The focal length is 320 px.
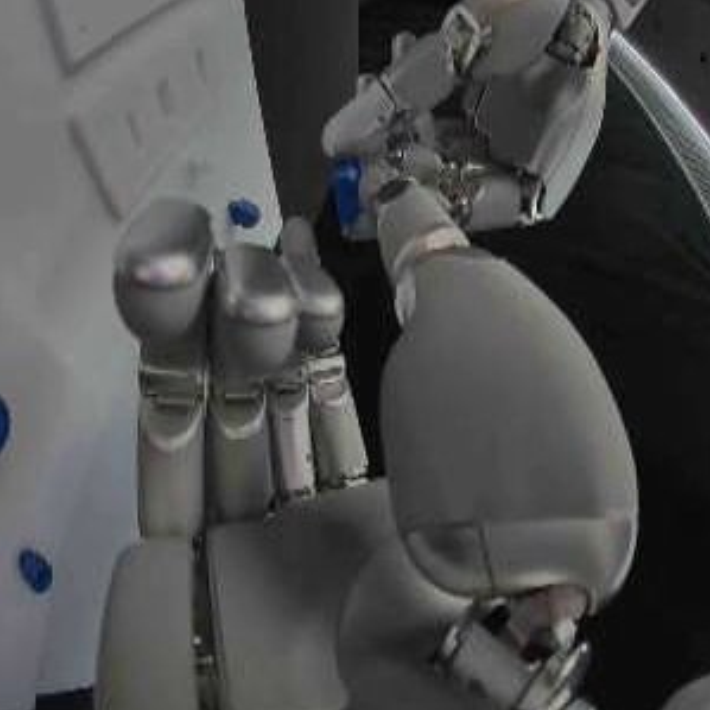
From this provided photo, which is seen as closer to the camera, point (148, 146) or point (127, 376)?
point (148, 146)

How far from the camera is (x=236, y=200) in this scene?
245 mm

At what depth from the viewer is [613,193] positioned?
40.00 inches

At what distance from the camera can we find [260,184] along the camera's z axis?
0.913 ft

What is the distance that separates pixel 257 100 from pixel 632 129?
212.9 centimetres

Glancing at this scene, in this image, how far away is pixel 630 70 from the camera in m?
1.35

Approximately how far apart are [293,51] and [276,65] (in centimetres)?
4.1

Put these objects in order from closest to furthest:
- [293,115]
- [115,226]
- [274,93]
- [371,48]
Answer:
1. [115,226]
2. [274,93]
3. [293,115]
4. [371,48]

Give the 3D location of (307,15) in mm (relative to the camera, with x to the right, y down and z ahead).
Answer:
(-60, -315, 282)

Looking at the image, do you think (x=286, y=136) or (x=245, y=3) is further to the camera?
(x=286, y=136)

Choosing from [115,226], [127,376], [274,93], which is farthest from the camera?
[274,93]

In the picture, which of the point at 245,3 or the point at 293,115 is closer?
the point at 245,3

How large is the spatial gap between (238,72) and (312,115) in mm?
198

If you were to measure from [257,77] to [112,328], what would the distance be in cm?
20.9

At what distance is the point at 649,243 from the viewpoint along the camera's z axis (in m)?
0.90

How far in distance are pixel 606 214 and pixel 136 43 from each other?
1.45 meters

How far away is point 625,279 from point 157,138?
1.28m

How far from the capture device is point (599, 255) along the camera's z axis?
0.90 m

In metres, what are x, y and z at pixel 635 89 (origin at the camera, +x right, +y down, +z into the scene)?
(1.975, -1.417, 1.349)

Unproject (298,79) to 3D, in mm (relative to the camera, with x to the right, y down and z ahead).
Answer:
(-69, -253, 308)

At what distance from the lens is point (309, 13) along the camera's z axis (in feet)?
0.93

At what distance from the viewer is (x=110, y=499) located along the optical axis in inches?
6.20

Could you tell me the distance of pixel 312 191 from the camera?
441 mm
